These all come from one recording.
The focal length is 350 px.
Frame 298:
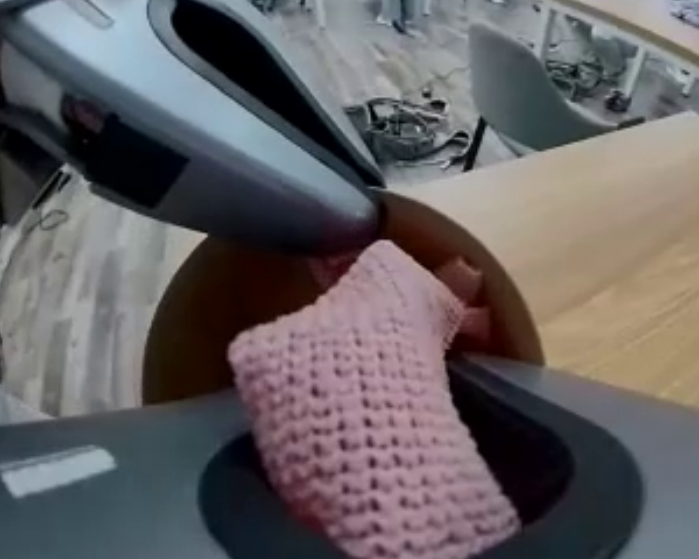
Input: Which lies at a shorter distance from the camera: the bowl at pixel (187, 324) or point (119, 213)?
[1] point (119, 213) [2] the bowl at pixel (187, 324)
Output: 2
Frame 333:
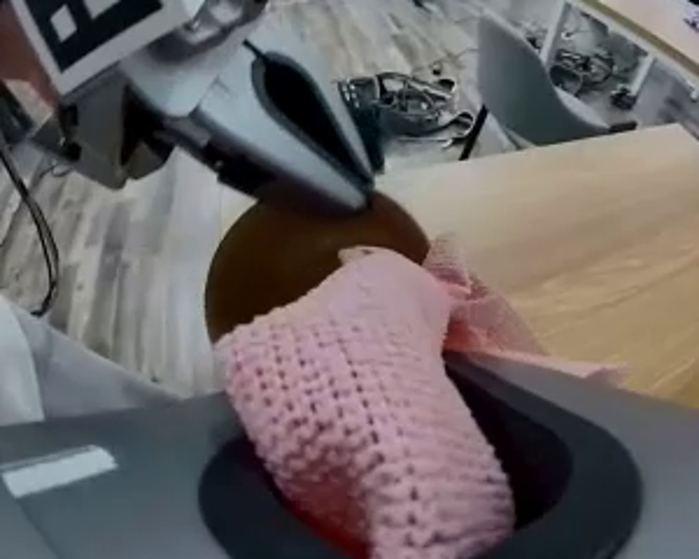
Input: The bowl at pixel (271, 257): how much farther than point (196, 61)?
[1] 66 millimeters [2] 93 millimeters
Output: 2
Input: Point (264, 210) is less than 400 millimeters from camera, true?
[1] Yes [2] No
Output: 1
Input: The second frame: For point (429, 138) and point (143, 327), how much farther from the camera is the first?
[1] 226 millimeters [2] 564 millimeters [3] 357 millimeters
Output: 3
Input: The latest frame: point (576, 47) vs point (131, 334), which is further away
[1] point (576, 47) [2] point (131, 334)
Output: 1
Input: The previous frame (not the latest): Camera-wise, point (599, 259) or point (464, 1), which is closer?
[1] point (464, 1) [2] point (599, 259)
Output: 2
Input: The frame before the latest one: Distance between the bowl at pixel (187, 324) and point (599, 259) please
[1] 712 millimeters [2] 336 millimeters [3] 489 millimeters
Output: 2
